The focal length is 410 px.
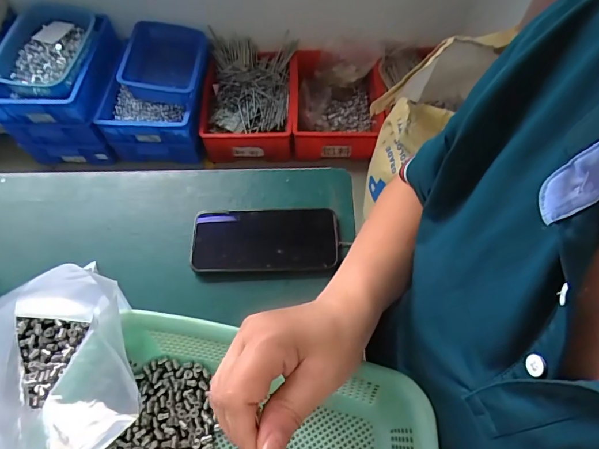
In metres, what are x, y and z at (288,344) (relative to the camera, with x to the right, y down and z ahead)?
(-0.006, 0.073, 0.248)

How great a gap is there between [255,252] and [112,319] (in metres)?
0.177

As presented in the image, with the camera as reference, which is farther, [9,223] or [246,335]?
[9,223]

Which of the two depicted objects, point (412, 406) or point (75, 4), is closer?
point (412, 406)

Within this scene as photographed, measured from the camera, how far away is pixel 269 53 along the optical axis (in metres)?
1.599

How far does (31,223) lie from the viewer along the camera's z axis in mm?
492

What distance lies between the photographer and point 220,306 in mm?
441

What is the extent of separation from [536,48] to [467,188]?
0.320 feet

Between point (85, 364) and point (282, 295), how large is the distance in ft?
0.634

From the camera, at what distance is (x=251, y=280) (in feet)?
1.441

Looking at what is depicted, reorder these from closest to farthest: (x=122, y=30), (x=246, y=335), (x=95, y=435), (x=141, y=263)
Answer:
(x=246, y=335) < (x=95, y=435) < (x=141, y=263) < (x=122, y=30)

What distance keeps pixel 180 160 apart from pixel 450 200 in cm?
132.6

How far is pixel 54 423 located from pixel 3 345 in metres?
0.071

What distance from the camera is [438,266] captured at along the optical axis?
11.80 inches

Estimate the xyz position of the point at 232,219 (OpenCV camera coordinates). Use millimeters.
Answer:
(-76, -6, 468)

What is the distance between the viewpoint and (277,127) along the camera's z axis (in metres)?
1.391

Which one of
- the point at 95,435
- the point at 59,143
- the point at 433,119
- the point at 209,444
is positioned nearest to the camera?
the point at 95,435

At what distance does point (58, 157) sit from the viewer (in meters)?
1.546

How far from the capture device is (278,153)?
4.694ft

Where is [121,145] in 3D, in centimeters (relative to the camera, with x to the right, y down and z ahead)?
(-64.4, -28.5, 147.4)

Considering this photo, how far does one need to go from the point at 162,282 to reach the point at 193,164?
3.698 ft

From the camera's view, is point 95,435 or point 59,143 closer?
point 95,435

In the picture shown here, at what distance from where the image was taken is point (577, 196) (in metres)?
0.179
